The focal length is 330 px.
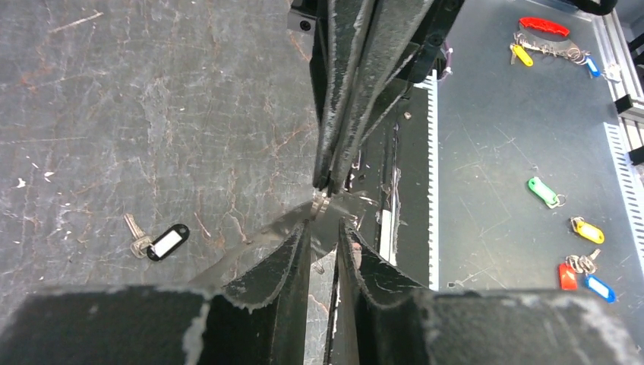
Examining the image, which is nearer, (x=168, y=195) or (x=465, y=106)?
(x=168, y=195)

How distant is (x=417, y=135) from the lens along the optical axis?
0.48 metres

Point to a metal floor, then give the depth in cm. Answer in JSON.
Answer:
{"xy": [502, 153], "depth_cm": 51.1}

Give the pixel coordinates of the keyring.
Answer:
[168, 242]

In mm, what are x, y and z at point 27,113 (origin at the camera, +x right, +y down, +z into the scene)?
(-342, -80, 371)

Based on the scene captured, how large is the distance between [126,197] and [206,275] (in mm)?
126

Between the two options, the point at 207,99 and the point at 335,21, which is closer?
the point at 335,21

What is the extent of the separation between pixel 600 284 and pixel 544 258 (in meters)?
0.09

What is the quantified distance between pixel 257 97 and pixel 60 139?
0.23m

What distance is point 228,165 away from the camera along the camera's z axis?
0.40m

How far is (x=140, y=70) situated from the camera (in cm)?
42.4

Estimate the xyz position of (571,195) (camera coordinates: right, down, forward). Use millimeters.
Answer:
(384, 19, 511)

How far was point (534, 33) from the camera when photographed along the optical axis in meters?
0.65

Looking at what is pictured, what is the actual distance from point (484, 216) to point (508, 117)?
0.20 m

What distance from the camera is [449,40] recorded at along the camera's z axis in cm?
58.4

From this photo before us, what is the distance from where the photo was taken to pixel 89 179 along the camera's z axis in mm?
360

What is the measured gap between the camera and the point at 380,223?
1.377 ft

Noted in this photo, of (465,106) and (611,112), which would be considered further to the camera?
(611,112)

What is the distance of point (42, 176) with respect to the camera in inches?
13.78
